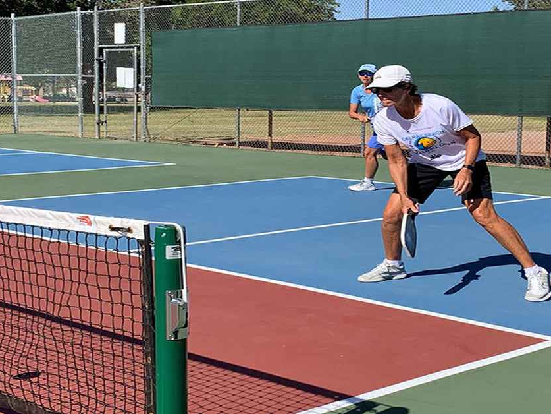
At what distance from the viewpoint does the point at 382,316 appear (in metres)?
5.71

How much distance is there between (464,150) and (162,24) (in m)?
19.3

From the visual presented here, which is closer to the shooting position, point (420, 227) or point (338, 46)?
point (420, 227)

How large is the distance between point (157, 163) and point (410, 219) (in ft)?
33.4

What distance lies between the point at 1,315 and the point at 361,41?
12.2 meters

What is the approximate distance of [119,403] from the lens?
4058 mm

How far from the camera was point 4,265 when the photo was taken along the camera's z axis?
23.0ft

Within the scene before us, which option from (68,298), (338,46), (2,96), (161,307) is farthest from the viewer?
(2,96)

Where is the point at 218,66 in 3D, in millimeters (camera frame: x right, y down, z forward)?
(-1184, -2893, 19187)

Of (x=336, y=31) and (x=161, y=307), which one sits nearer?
(x=161, y=307)

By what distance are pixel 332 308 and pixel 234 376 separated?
1.48 m

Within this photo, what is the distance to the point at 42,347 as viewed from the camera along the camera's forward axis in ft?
16.1

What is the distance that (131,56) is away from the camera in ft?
69.8

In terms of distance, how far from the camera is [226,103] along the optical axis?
62.8ft

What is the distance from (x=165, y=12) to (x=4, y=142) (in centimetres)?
1276

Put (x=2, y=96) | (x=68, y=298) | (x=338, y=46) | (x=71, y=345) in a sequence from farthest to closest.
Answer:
1. (x=2, y=96)
2. (x=338, y=46)
3. (x=68, y=298)
4. (x=71, y=345)

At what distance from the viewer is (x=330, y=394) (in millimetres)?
4255

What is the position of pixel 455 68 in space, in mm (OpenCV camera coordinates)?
(2986, -2294, 15590)

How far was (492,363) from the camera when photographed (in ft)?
15.6

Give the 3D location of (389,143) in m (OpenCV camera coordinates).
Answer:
(0.77, -0.43, 6.34)

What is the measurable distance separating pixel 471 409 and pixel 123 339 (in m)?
1.94

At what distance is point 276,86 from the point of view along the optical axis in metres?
18.3
